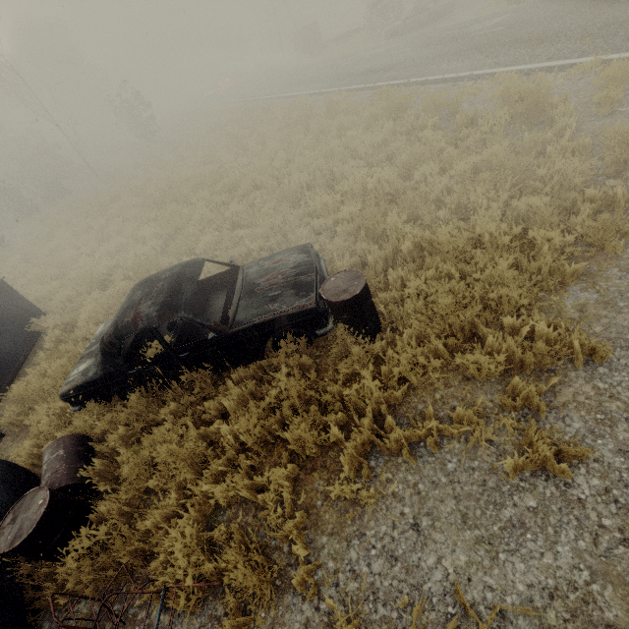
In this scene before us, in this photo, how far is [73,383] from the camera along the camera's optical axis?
464cm

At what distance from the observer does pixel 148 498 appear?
3816mm

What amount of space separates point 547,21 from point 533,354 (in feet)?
42.0

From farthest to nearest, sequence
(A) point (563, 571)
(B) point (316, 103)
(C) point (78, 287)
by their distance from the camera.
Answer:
(B) point (316, 103) → (C) point (78, 287) → (A) point (563, 571)

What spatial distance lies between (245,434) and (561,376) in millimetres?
3296

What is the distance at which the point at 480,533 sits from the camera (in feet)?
8.20

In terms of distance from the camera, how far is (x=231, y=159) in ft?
42.4

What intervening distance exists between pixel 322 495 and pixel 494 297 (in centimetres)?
288

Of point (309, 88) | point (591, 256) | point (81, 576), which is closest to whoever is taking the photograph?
point (81, 576)

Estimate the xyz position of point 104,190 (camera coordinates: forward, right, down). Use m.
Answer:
(19.45, -12.98, -7.69)

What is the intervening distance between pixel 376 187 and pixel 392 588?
623 centimetres

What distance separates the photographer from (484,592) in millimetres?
2270

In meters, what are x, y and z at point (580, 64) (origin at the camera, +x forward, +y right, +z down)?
(7.06, 5.97, -5.62)

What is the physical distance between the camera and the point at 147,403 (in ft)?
14.8

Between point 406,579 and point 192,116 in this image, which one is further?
point 192,116

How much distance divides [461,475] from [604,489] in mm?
1000

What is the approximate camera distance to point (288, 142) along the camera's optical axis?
11.8 meters

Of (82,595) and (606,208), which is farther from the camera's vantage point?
(606,208)

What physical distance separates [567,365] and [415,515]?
209 centimetres

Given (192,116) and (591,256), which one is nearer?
(591,256)

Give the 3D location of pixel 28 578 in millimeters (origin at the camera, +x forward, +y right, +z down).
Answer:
(3152, -2862, 2645)
